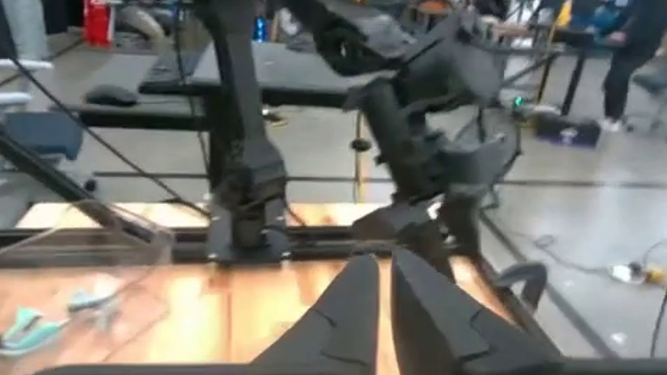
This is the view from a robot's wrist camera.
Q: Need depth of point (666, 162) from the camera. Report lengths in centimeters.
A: 391
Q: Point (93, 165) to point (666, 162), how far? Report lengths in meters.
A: 4.50
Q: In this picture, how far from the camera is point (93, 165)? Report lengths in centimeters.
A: 266
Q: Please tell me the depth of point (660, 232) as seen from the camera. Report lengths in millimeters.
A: 2765
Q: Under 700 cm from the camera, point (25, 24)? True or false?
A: True.
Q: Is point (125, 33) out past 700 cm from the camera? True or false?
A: False.
